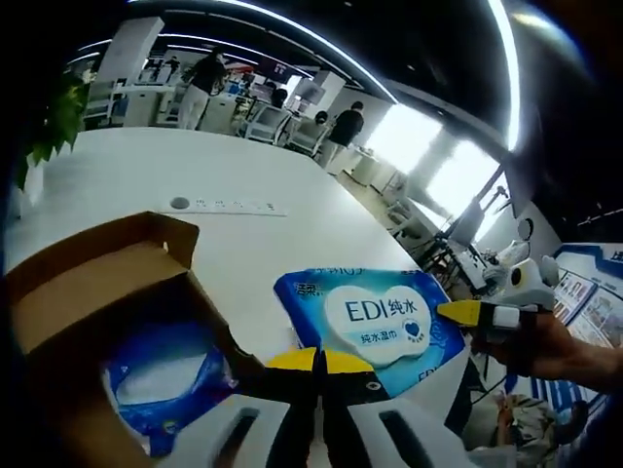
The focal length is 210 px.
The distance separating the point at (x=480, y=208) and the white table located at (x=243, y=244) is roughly 99.3 cm.
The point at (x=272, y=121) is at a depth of 210.2 cm.
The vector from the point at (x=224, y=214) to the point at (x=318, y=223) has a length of 24.3 cm.
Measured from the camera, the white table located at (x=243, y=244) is 33.9 cm away.
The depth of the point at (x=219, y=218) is 35.2 cm.
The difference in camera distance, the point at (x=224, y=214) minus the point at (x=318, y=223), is -16.0 cm.
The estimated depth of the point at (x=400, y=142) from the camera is 392.0 cm.
